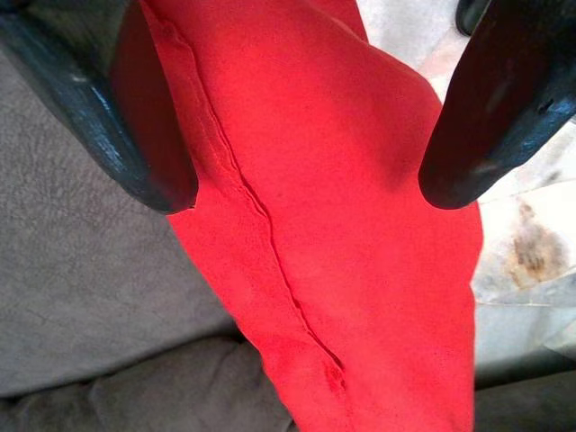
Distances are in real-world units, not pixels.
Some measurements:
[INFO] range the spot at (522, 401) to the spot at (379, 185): 39.4 inches.
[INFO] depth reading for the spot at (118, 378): 9.7 inches.
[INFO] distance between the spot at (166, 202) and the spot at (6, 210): 6.2 inches.
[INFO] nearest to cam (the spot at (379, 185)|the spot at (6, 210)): The spot at (379, 185).
